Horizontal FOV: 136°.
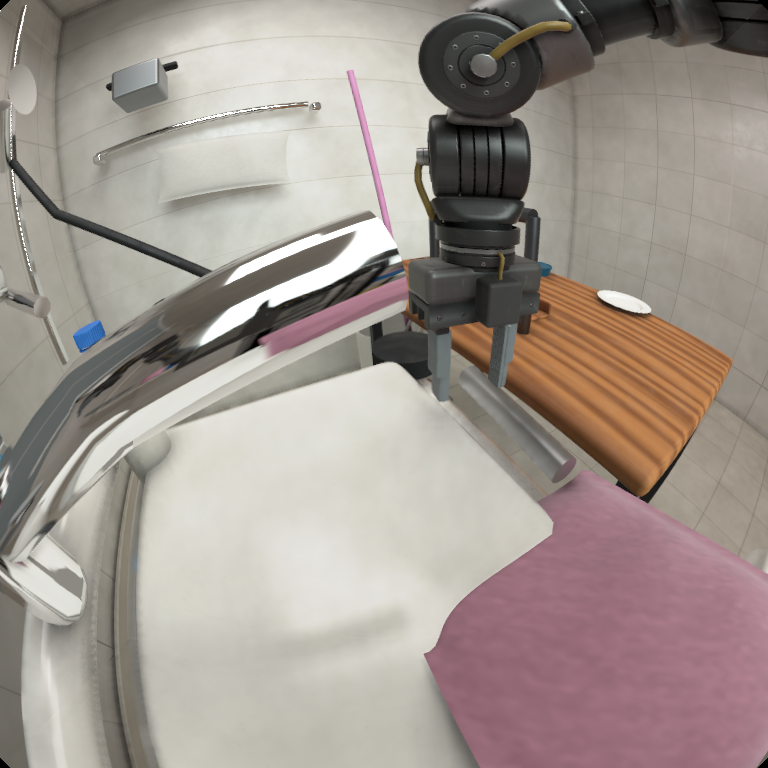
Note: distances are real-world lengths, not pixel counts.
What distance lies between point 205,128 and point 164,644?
1841 millimetres

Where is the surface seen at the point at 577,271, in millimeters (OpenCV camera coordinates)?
(1763, -1025, 2457)

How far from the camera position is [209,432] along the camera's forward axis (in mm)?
316

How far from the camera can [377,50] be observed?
111.2cm

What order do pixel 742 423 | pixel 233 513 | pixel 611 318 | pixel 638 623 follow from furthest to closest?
pixel 742 423 > pixel 611 318 > pixel 233 513 > pixel 638 623

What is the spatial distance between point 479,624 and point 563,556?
0.07m

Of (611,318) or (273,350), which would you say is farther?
(611,318)

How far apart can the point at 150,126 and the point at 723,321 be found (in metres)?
3.59

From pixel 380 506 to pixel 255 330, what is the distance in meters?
0.19

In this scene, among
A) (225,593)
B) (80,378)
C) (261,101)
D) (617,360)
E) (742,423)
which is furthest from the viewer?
(742,423)

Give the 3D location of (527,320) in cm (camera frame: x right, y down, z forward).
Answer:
(30.2, -13.3, 62.5)

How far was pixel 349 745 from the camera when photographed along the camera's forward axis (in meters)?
0.09

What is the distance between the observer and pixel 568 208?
7.229ft

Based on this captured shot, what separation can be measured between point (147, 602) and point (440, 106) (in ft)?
7.54

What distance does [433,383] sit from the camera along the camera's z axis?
1.017 ft

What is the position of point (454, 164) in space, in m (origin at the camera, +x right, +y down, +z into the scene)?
(0.048, -0.150, 0.182)

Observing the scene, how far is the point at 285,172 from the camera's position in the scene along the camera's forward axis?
47.19 inches

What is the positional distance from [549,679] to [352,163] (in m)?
1.93

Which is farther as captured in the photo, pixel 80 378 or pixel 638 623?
pixel 638 623

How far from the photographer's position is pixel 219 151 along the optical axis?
1.01 m

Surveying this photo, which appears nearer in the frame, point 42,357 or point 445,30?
point 445,30

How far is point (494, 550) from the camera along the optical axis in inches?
7.59

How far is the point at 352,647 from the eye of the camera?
0.475ft
